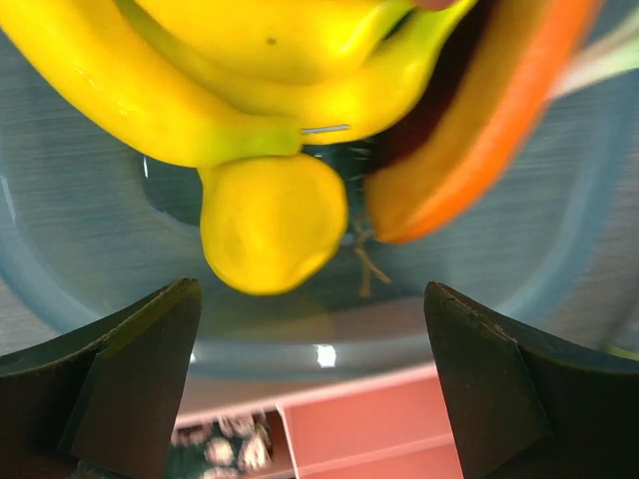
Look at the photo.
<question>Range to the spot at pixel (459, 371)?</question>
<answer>Somewhere near 113mm.</answer>
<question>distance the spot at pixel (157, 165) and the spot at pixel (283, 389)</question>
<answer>Somewhere around 137mm.</answer>
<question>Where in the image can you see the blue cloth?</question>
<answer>I don't see a blue cloth.</answer>
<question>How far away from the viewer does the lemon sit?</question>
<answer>Roughly 163mm from the viewpoint.</answer>
